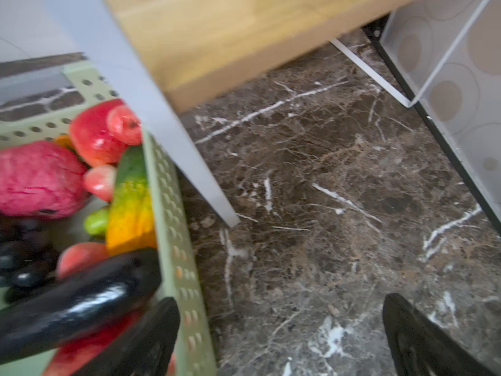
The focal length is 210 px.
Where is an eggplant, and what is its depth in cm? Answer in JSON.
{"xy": [107, 290], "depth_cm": 13.8}
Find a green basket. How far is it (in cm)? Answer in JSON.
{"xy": [191, 353], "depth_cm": 12.9}
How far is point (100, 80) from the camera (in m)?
0.210
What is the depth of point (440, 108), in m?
0.342
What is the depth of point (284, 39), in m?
0.096
